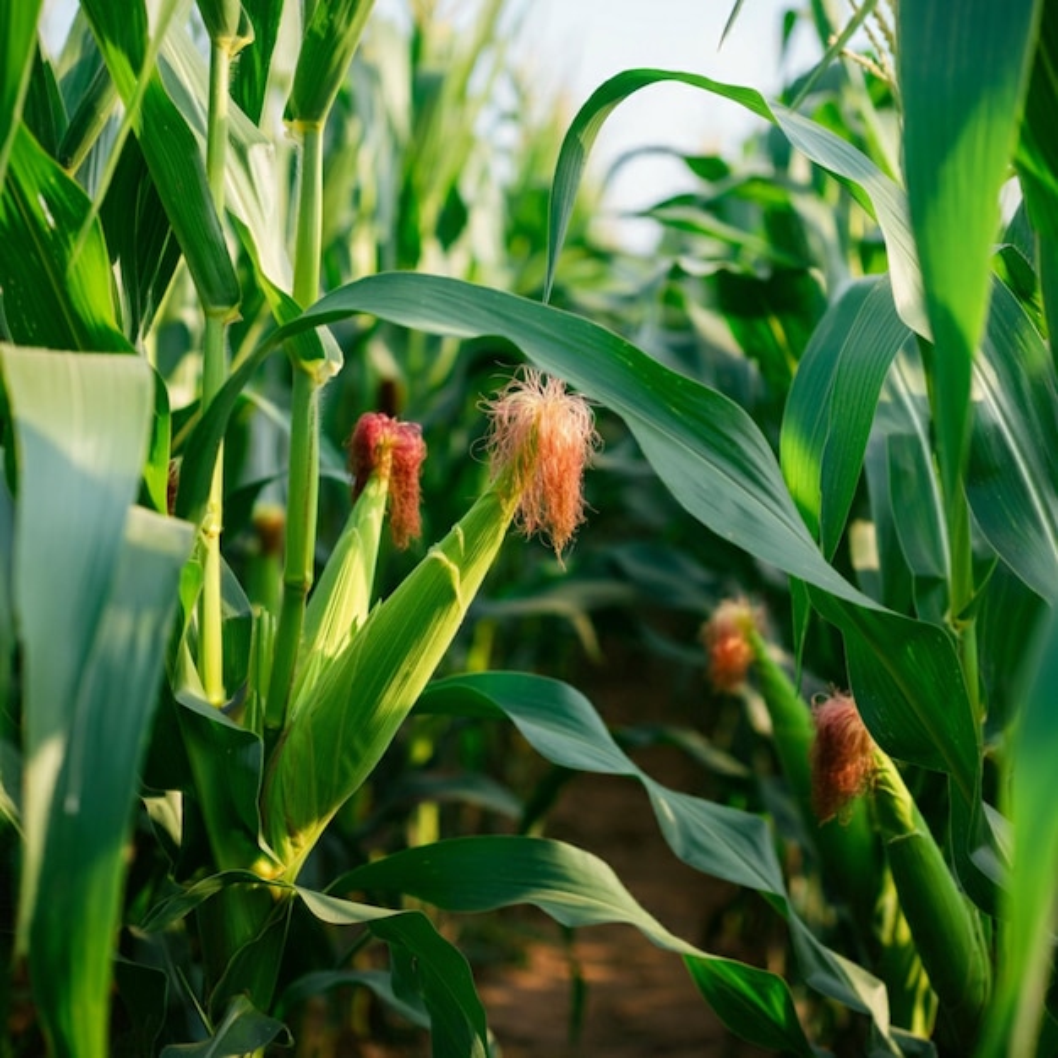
> What is the longest dimension of the young corn cob at (419, 614)? No need to be exact.
0.30 meters
